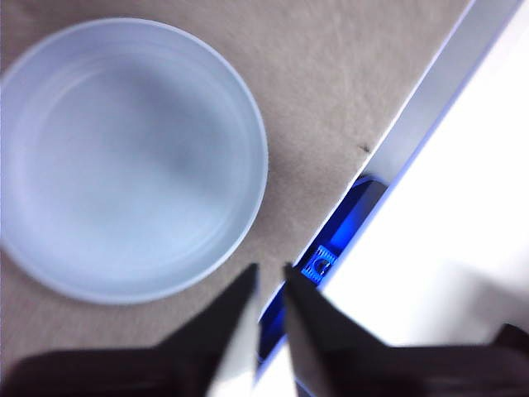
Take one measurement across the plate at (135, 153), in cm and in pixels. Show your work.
Physical span: about 19.6 cm
Edge pixels: (134, 18), (134, 302)
Span in pixels = 302 - 18 = 284 px
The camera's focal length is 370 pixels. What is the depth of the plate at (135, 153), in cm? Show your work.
Depth = focal length * physical span / span in pixels = 370 * 19.6 / 284 = 25.5 cm
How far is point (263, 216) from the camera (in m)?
0.282
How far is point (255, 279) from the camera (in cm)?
11.5
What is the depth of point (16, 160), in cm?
27.0
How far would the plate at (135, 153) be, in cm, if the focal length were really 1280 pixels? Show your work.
Depth = focal length * physical span / span in pixels = 1280 * 19.6 / 284 = 88.3 cm
